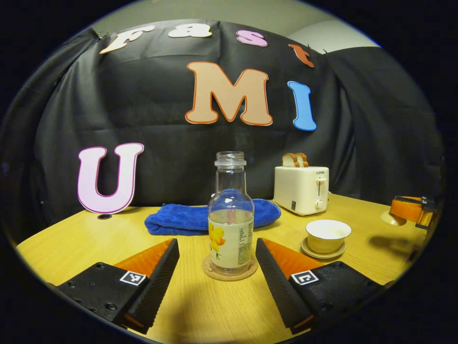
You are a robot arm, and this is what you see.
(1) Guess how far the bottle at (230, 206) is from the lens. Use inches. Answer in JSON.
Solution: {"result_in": 6.6}
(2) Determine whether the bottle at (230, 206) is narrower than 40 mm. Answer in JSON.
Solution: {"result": false}
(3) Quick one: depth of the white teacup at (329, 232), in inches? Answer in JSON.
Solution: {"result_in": 7.9}
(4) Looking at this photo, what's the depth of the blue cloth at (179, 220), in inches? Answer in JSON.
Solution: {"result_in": 13.6}
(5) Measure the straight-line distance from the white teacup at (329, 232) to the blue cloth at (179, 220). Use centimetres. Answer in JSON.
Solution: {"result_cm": 32.7}
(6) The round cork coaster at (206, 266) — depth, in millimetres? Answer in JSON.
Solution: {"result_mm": 202}
